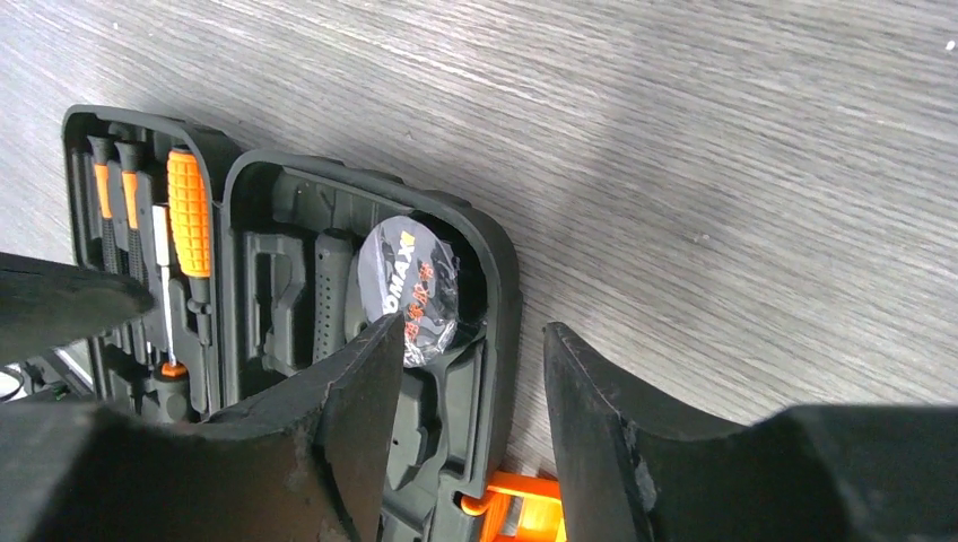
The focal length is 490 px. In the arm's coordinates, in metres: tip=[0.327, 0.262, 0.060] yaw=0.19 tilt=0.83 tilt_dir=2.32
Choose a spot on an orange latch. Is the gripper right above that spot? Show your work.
Orange latch: pixel (540, 516)
Where the gripper would land: (493, 316)
Offset right in the image: about 0.008 m
Offset up in the image: about -0.089 m
Image right, in the arm's axes = (cos(yaw), sin(yaw)) = (cos(0.19), sin(0.19)) = (0.982, 0.189)
Image up, in the arm's axes = (-sin(yaw), cos(yaw)) = (-0.189, 0.982)
Move = offset right * image right + offset up * image up = 0.008 * (0.982, 0.189) + (-0.089) * (-0.189, 0.982) = (0.025, -0.086) m
Goal = tip + move = (0.327, 0.262) + (0.025, -0.086) = (0.352, 0.176) m
Distance to move = sqrt(0.025^2 + (-0.086)^2) = 0.090 m
Lined up (within 0.02 m)? 0.090 >= 0.02, so no
